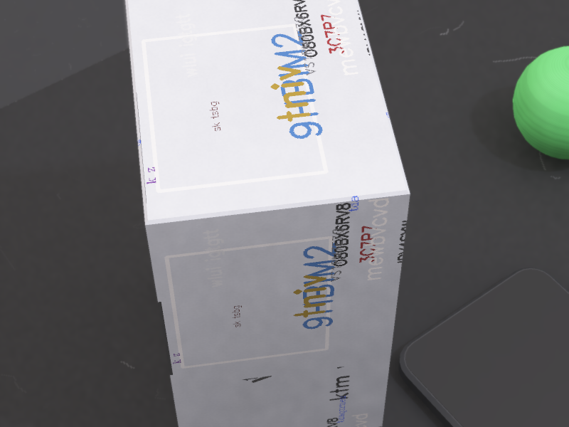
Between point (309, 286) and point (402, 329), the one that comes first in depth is point (309, 286).
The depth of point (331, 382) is 36.8 cm.
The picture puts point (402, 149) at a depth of 50.1 cm.
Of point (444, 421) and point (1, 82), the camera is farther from point (1, 82).
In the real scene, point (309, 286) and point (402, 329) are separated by 12.9 cm, point to point.
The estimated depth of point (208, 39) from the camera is 33.3 cm.
